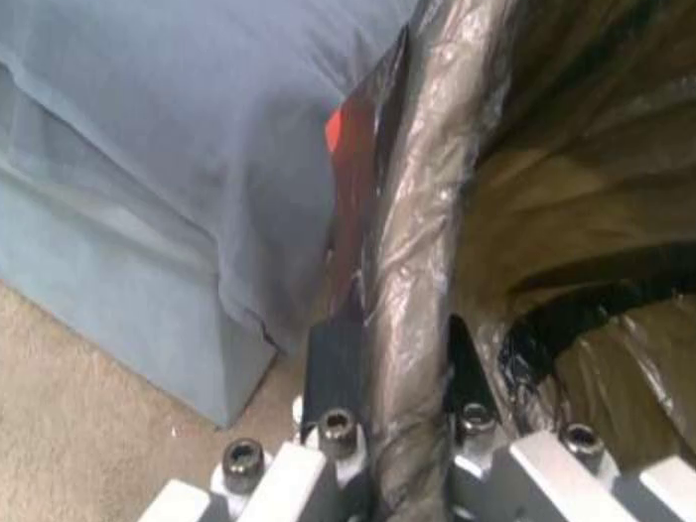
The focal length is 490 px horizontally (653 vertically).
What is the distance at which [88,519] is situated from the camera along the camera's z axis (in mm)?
466

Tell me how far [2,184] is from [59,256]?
72 mm

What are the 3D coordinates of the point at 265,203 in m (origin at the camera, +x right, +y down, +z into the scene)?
(-0.053, -0.027, 0.317)

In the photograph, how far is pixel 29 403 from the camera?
509mm

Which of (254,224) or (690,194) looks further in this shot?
(254,224)

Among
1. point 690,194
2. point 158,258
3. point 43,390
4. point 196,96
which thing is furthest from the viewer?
point 43,390

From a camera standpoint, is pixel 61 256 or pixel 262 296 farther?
pixel 61 256

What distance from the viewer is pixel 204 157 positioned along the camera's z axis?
1.015ft

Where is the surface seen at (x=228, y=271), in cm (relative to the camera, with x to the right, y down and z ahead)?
(-7.8, 0.5, 31.9)

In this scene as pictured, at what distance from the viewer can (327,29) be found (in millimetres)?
338

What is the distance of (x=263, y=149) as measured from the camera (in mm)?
308

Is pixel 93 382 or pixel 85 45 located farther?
pixel 93 382

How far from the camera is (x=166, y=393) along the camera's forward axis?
0.541m

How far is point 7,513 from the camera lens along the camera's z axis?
0.454m

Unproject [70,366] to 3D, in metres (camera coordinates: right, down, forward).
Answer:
(-0.312, 0.089, 0.541)

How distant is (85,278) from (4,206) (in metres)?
0.096

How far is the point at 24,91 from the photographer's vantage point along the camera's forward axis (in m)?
0.324

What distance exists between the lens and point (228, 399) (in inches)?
19.60

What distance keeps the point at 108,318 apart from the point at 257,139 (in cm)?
29.8

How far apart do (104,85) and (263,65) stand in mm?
103

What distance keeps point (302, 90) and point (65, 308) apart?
377mm

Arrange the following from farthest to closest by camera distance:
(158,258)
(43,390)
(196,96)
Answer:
1. (43,390)
2. (158,258)
3. (196,96)

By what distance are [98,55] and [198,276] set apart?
0.468 feet
